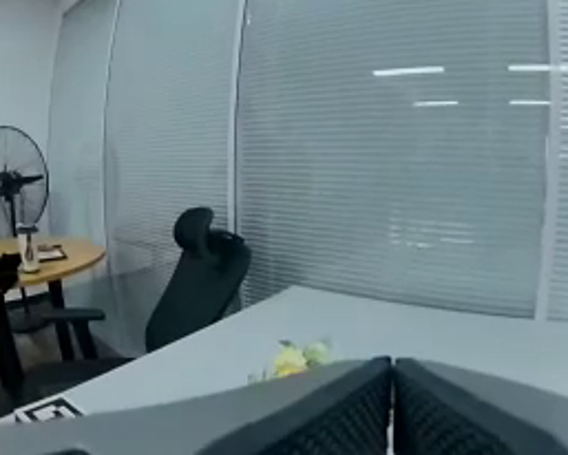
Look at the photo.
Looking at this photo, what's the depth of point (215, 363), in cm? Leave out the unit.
74.2
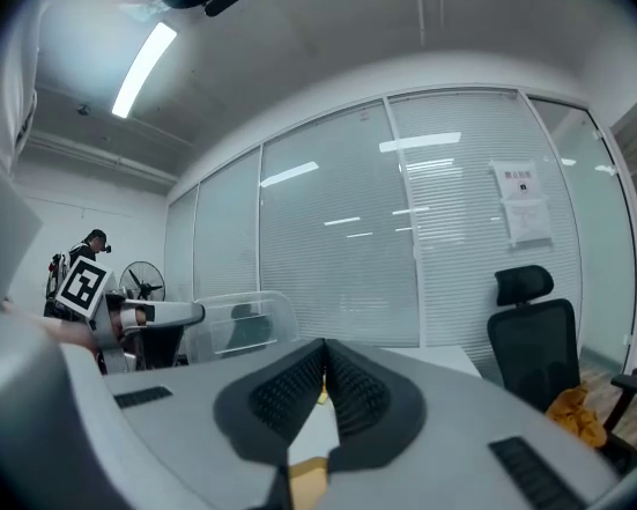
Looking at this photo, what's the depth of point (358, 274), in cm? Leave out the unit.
97.1
